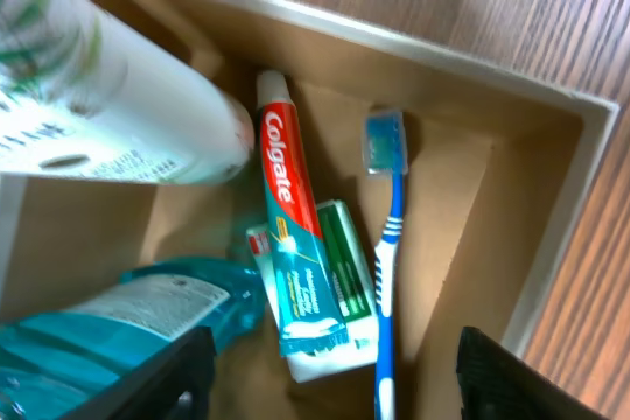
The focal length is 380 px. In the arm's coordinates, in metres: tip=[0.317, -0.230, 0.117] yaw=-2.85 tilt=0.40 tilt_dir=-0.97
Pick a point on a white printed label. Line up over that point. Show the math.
White printed label: pixel (162, 302)
Going straight down, the gripper lands at: (360, 259)
Offset right in the picture ≈ -0.079 m
Offset up in the picture ≈ -0.011 m
Picture right, in the arm's axes = (cos(yaw), sin(yaw)) = (cos(-2.85), sin(-2.85)) = (-0.958, -0.287)
Picture up, in the arm's axes = (-sin(yaw), cos(yaw)) = (0.287, -0.958)
Move = offset right × picture right + offset up × picture up = -0.079 × (-0.958, -0.287) + (-0.011) × (0.287, -0.958) = (0.073, 0.033) m
Goal = tip + move = (0.317, -0.230) + (0.073, 0.033) = (0.390, -0.197) m
Length of the move = √(0.073² + 0.033²) = 0.080 m
Lined up before the move (within 0.02 m)? 0.080 ≥ 0.02, so no
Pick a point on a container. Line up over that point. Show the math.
Container: pixel (489, 162)
Going straight down, the gripper lands at: (360, 259)
Offset right in the picture ≈ 0.069 m
Offset up in the picture ≈ 0.052 m
Picture right, in the arm's axes = (cos(yaw), sin(yaw)) = (cos(-2.85), sin(-2.85)) = (-0.958, -0.287)
Picture up, in the arm's axes = (-sin(yaw), cos(yaw)) = (0.287, -0.958)
Move = offset right × picture right + offset up × picture up = 0.069 × (-0.958, -0.287) + 0.052 × (0.287, -0.958) = (-0.051, -0.070) m
Goal = tip + move = (0.317, -0.230) + (-0.051, -0.070) = (0.266, -0.300) m
Length of the move = √((-0.051)² + (-0.070)²) = 0.087 m
Lined up before the move (within 0.02 m)? 0.087 ≥ 0.02, so no
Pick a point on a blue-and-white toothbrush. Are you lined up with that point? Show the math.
Blue-and-white toothbrush: pixel (385, 149)
Going straight down, the gripper lands at: (360, 259)
Offset right in the picture ≈ 0.012 m
Offset up in the picture ≈ 0.058 m
Picture right, in the arm's axes = (cos(yaw), sin(yaw)) = (cos(-2.85), sin(-2.85)) = (-0.958, -0.287)
Picture up, in the arm's axes = (-sin(yaw), cos(yaw)) = (0.287, -0.958)
Move = offset right × picture right + offset up × picture up = 0.012 × (-0.958, -0.287) + 0.058 × (0.287, -0.958) = (0.005, -0.059) m
Goal = tip + move = (0.317, -0.230) + (0.005, -0.059) = (0.322, -0.289) m
Length of the move = √(0.005² + (-0.059)²) = 0.059 m
Lined up (within 0.02 m)? 0.059 ≥ 0.02, so no
